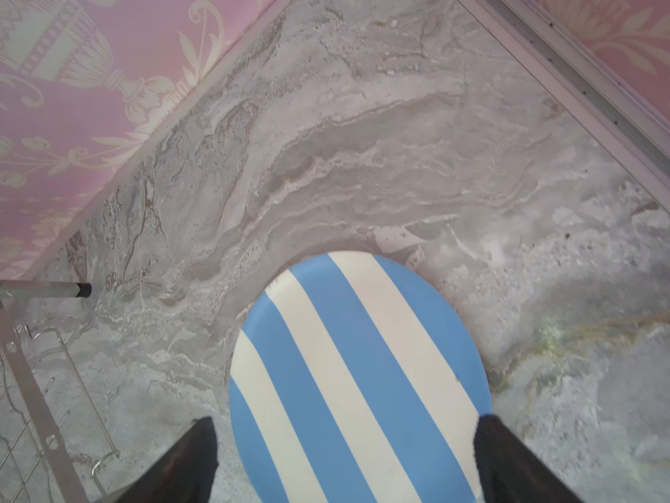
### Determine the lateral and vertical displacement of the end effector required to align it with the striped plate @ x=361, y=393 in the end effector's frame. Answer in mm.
14 mm right, 103 mm down

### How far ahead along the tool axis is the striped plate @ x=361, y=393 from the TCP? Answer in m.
0.106 m

